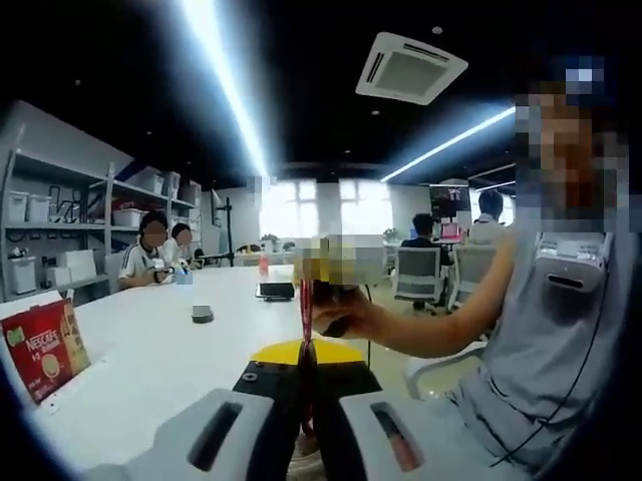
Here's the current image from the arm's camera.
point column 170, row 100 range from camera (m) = 1.70
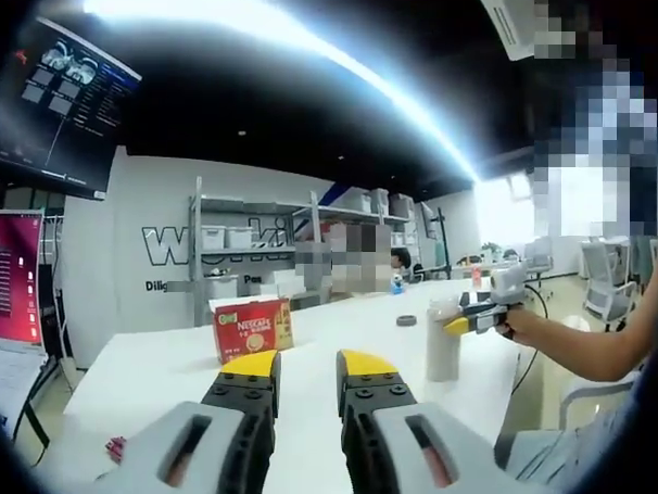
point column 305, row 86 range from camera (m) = 1.90
